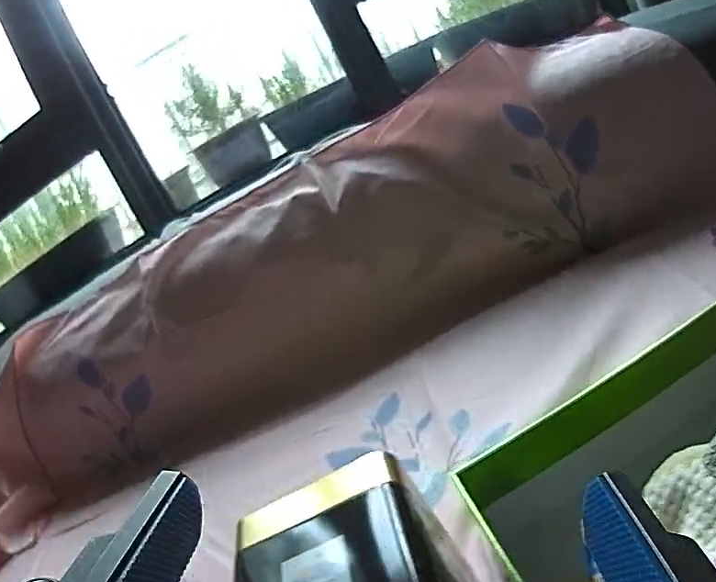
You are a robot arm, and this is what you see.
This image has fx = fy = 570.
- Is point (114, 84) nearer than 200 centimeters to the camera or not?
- Yes.
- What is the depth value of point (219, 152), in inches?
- The depth of point (219, 152) is 51.9 inches.
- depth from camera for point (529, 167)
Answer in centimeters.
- Along the camera's viewing axis, point (529, 167) is 56.2 centimeters out.
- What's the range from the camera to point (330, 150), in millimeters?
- The range from the camera to point (330, 150) is 662 millimeters.
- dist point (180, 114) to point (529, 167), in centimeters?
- Straight-line distance, point (180, 114) to point (529, 167): 96.7 centimeters.
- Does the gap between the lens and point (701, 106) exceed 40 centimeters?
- Yes.
